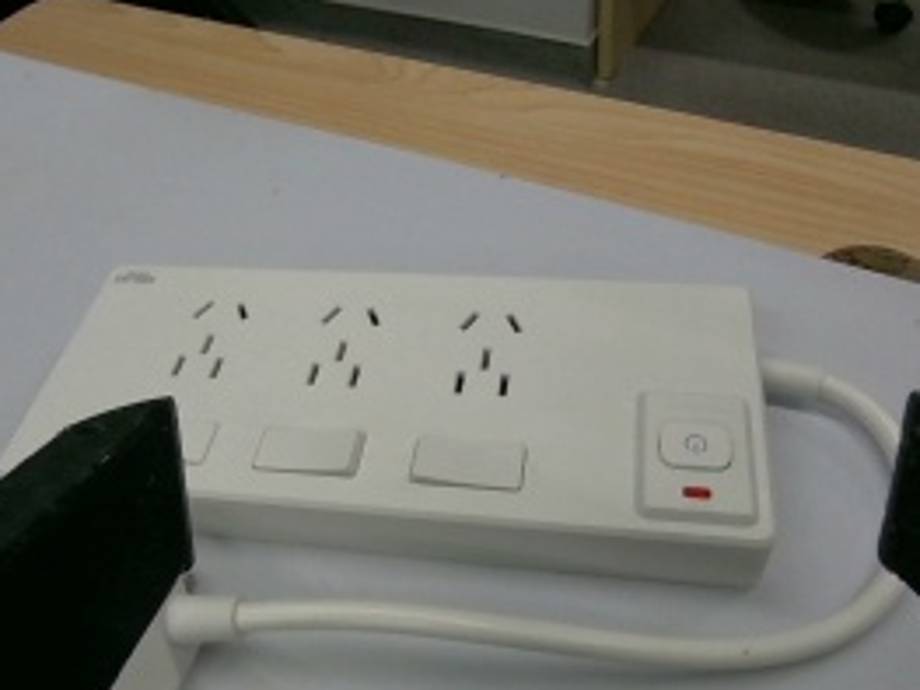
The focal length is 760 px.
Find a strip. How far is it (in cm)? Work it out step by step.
Pixel: (428, 418)
Edges: (55, 373), (762, 440)
Span in the image = √((762 - 55)² + (440 - 373)²) = 710 px
Real span ≈ 20.9 cm
Depth = focal length · real span / span in the image = 760 · 20.9 / 710 = 22.4 cm
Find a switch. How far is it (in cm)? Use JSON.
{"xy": [694, 443], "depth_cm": 19.4}
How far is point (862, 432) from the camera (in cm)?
22.2
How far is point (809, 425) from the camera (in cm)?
22.5
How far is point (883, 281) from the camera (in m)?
0.26
